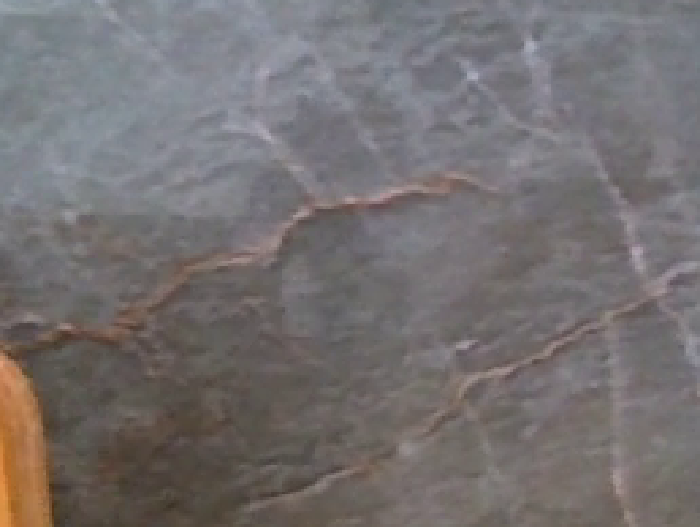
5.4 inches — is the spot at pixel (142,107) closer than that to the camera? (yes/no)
Yes
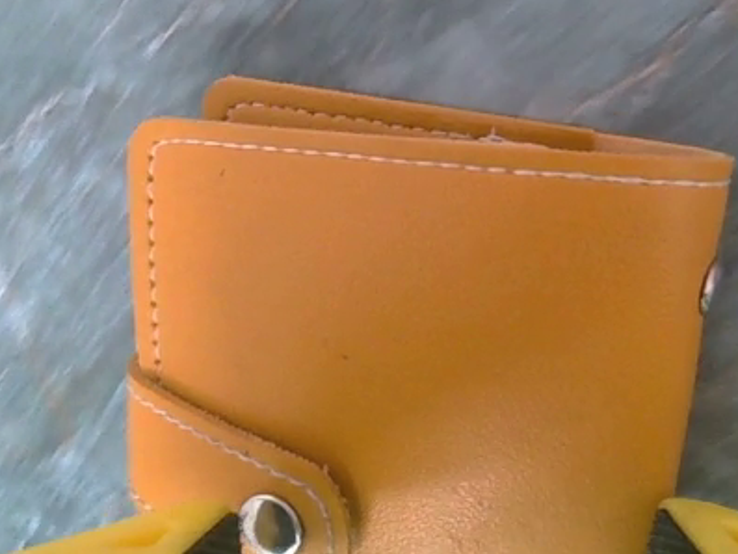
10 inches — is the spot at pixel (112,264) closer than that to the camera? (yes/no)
Yes
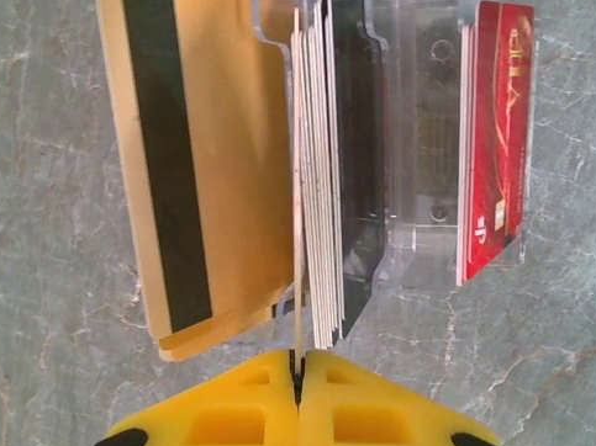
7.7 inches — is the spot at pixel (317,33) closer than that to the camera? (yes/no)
Yes
